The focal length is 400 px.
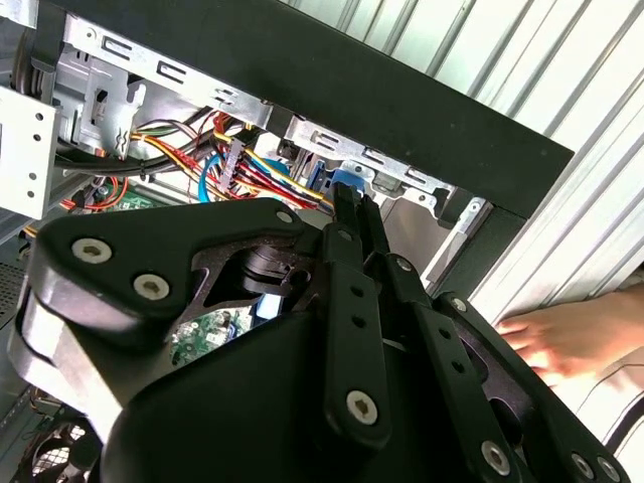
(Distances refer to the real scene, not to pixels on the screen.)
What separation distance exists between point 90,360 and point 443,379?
0.065 m

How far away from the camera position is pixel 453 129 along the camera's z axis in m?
0.168

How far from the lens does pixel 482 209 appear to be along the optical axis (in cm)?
19.2

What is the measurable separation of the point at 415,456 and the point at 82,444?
41.2cm

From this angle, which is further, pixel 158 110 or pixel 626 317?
pixel 626 317

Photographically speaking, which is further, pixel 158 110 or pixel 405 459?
pixel 158 110

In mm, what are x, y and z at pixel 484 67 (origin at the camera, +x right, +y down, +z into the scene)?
(133, -140, 321)

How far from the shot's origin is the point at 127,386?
0.064 metres

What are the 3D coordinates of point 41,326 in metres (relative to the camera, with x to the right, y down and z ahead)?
(-0.051, 0.016, 0.072)

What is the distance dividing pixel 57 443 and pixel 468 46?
508mm

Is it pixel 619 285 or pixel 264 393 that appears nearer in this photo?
pixel 264 393

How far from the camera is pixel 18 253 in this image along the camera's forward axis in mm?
359

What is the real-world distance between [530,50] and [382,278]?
11.48 inches

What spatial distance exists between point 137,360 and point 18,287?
1.123ft

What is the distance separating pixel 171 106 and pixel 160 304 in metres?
0.298

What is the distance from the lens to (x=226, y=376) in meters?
0.068

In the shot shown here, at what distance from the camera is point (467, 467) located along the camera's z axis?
6.2 cm

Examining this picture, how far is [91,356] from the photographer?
0.216ft

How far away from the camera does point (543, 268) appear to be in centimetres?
41.1

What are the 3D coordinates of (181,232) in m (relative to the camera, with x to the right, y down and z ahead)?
(-0.030, -0.001, 0.087)

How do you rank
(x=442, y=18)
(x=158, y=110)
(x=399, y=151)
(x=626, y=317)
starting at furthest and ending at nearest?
(x=626, y=317), (x=158, y=110), (x=442, y=18), (x=399, y=151)

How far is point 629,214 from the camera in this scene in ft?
1.255

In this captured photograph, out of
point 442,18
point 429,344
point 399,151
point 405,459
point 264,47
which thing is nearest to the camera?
point 405,459
